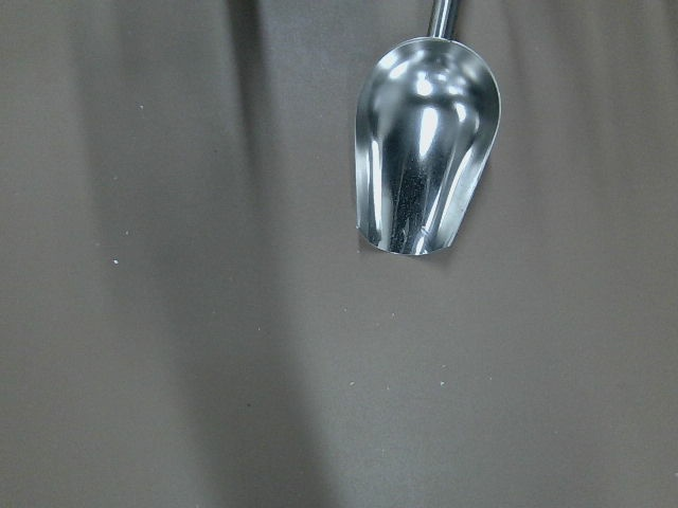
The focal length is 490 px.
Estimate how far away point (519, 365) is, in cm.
36.5
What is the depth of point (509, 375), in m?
0.365
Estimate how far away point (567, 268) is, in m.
0.364
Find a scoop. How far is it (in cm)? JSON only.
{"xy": [429, 105], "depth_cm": 33.2}
